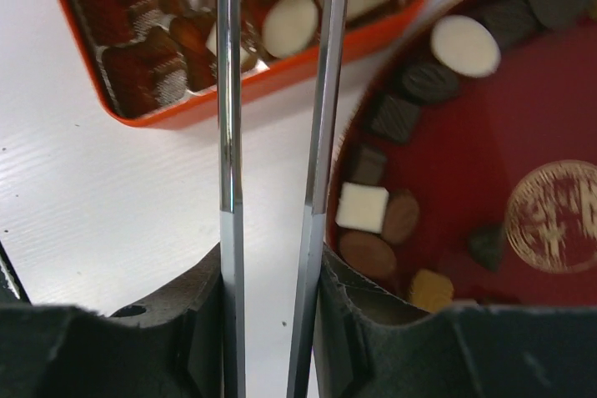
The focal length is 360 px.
[request] Along the approach direction, how far is the dark chocolate near 486,238 past the fingertips?
[reply] 43 mm.
[request] camera to the orange gridded box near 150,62 distance pls
[reply] 235 mm.
[request] Looking down from my wrist, is the dark red plate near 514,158 off to my left? Write 1 for yes and 0 for no.
[reply] 0
[request] Estimate how far the orange gridded box sits to the left or right of the gripper tips.
[reply] Left: 80 mm.
[request] How far to the side of the end effector does the dark chocolate near 486,238 lie?
[reply] Right: 134 mm.
[request] What is the depth value of the dark red plate?
[reply] 224 mm.
